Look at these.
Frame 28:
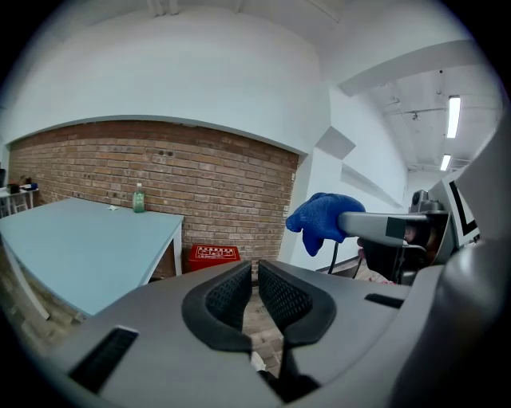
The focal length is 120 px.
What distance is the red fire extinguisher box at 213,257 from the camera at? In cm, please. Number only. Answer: 78.7
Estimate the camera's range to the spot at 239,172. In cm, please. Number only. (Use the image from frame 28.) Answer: 94.8
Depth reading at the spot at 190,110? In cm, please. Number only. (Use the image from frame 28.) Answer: 61.6
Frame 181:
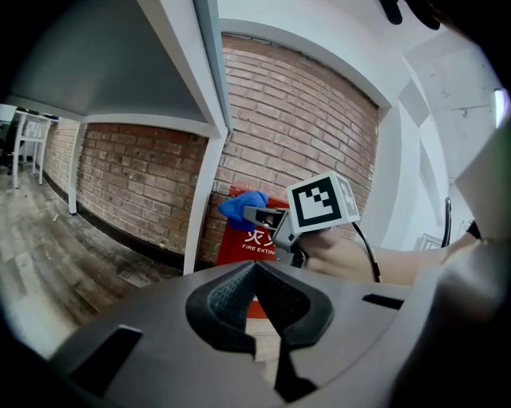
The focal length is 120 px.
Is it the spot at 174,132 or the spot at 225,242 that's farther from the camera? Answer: spot at 174,132
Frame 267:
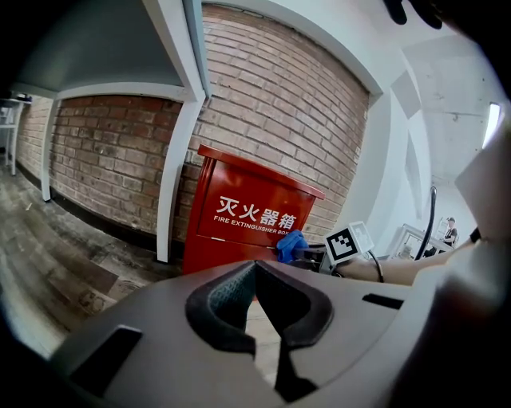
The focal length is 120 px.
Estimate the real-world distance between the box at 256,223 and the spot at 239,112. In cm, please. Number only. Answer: 44.1
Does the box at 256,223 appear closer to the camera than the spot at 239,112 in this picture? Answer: Yes
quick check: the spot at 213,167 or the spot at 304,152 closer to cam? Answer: spot at 213,167
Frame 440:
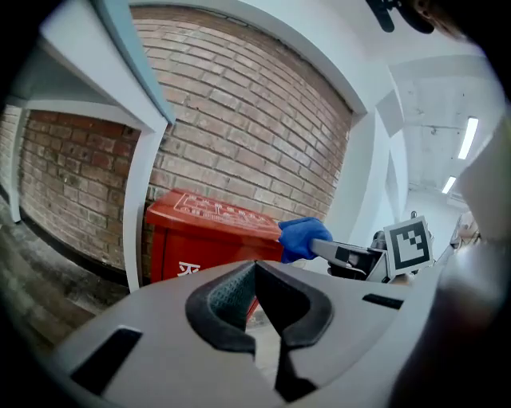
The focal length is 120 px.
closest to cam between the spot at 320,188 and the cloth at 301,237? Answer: cloth at 301,237
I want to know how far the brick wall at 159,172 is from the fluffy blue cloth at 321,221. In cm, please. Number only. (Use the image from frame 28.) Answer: 102.3
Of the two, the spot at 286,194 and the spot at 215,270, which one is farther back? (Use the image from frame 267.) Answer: spot at 286,194
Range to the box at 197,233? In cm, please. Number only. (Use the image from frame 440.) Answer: 20.7
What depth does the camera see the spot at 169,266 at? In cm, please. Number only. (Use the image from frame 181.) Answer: 53.0
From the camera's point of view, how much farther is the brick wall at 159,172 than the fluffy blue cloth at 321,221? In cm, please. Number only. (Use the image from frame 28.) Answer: 61.1
